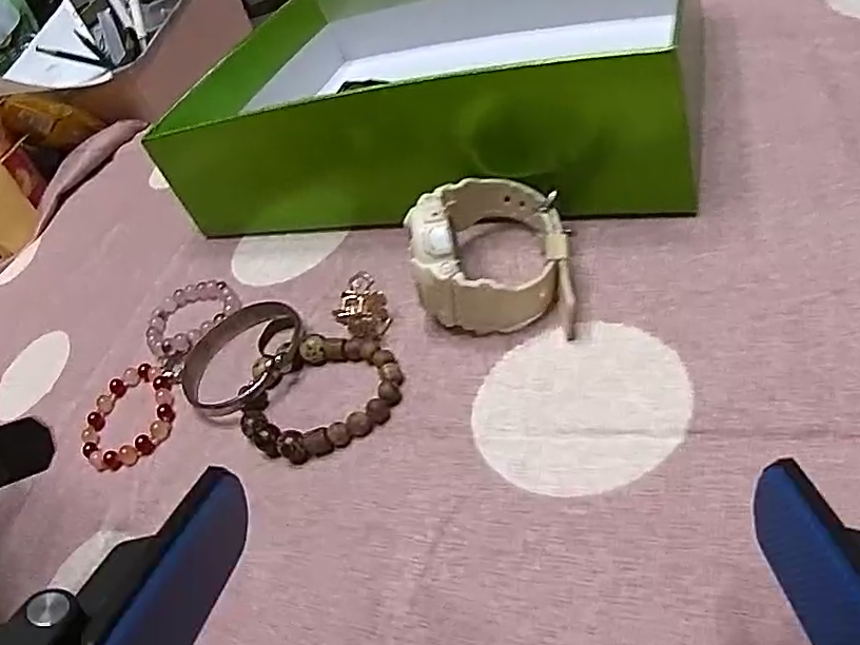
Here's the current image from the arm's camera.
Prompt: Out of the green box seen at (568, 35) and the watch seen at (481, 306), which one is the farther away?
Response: green box

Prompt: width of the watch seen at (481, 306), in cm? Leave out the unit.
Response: 5.6

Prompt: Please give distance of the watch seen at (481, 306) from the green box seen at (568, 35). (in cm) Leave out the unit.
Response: 25.2

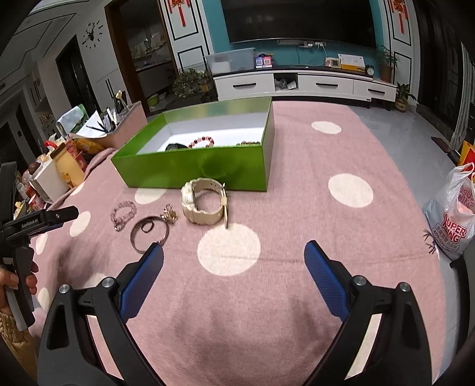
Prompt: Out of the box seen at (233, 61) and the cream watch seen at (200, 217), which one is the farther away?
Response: box

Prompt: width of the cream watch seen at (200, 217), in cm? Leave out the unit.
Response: 5.6

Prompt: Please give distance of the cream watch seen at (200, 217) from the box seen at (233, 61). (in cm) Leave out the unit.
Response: 182.0

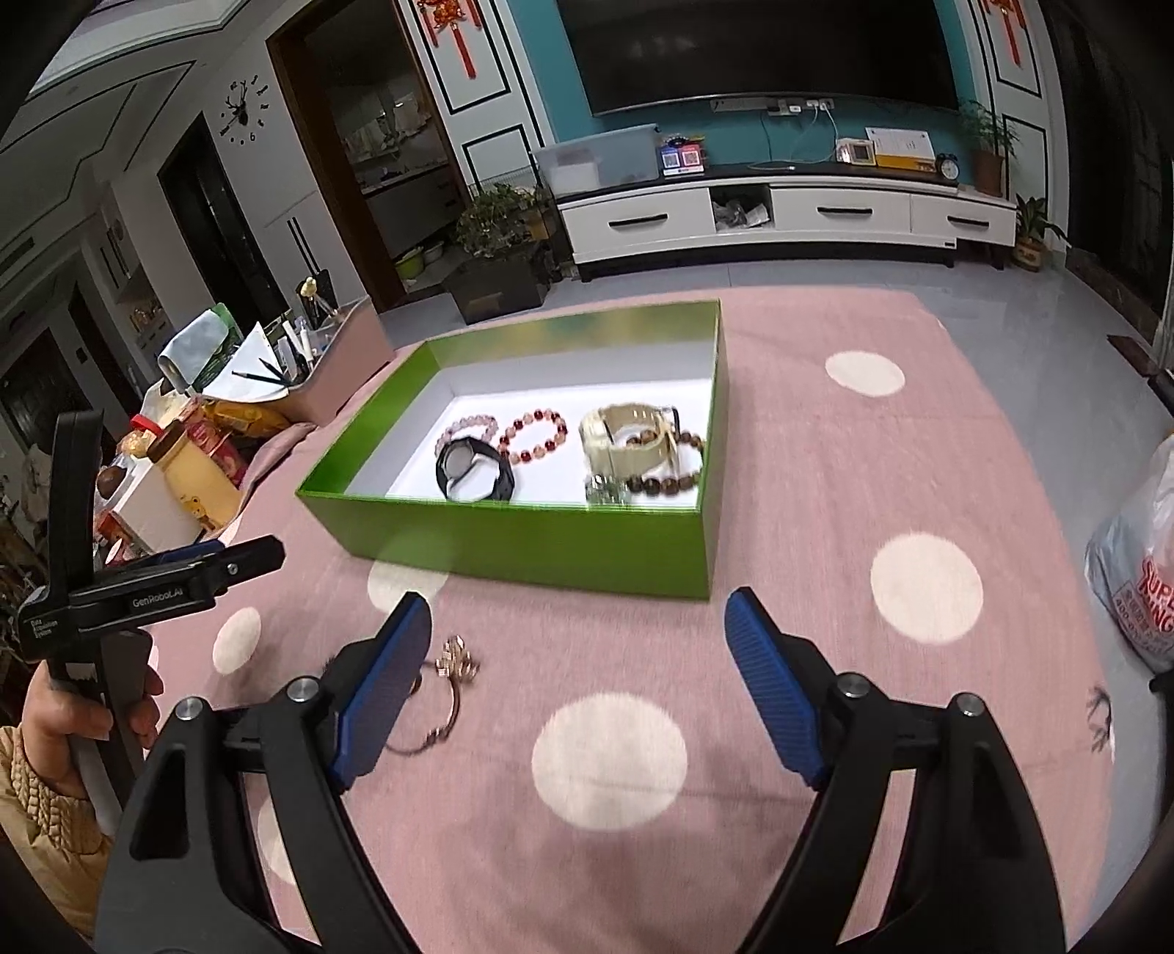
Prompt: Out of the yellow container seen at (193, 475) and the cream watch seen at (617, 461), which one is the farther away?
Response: yellow container

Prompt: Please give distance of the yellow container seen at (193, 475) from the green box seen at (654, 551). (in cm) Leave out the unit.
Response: 52.0

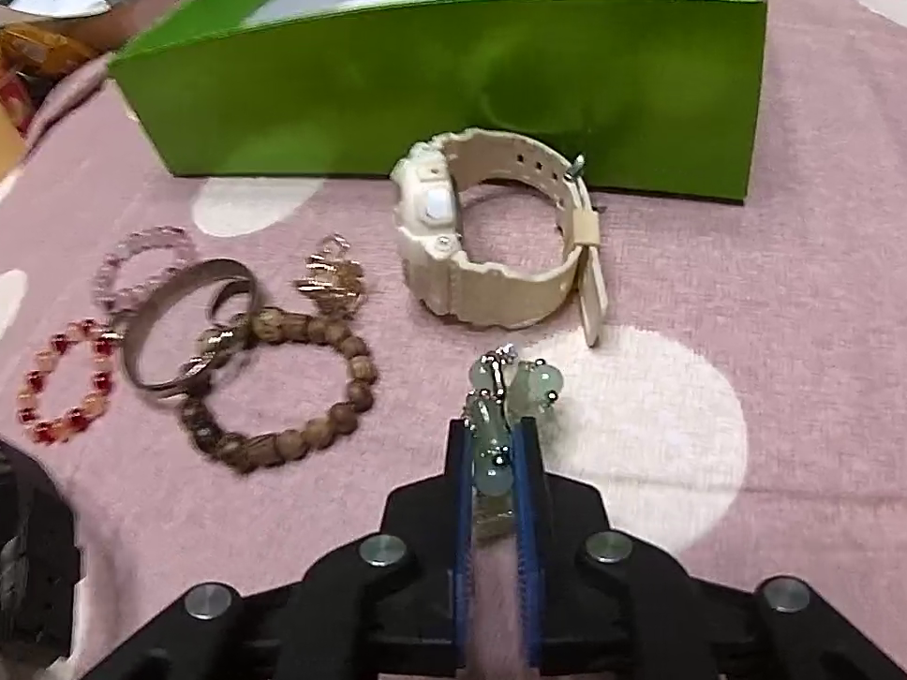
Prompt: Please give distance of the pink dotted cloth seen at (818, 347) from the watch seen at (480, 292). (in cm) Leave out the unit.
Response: 9.7

